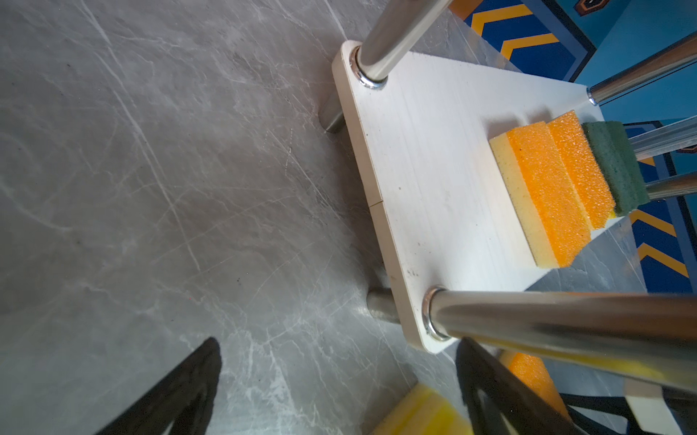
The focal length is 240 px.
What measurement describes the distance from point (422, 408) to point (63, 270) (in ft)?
0.780

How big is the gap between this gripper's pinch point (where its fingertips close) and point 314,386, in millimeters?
102

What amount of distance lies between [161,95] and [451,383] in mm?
324

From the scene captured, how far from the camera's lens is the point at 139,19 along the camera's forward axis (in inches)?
6.70

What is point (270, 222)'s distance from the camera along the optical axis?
7.18 inches

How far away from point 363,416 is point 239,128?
0.738 feet

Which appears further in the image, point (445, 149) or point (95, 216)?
point (445, 149)

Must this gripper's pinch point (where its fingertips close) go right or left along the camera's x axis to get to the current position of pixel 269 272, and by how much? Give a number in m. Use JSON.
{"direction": "left", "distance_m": 0.051}

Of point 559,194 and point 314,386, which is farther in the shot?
point 559,194

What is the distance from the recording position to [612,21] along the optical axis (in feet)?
1.294

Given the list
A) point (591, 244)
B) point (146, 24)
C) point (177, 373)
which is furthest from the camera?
point (591, 244)

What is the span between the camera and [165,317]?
0.143 metres

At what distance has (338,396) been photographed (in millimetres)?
179

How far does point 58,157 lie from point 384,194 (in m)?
0.186

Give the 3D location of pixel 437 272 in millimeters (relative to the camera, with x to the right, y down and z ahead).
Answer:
(63, 36, 160)

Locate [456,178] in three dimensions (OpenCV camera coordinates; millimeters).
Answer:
(91, -26, 192)

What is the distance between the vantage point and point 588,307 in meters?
0.088

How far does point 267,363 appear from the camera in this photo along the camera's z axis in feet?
0.531

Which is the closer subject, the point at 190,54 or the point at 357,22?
the point at 190,54

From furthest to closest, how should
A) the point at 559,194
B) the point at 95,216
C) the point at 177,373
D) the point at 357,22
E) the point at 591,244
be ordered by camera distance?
the point at 591,244 → the point at 357,22 → the point at 559,194 → the point at 95,216 → the point at 177,373

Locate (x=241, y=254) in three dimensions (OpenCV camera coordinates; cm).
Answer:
(-6.8, 2.6, 16.9)

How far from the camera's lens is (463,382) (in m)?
0.093

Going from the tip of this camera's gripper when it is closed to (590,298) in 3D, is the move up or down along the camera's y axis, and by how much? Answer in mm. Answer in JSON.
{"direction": "up", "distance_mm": 21}

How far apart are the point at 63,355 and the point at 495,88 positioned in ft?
1.238

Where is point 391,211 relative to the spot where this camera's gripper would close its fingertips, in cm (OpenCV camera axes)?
(3.1, -5.2, 5.7)

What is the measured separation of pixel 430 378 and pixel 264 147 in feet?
0.772

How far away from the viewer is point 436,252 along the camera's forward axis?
16.4 centimetres
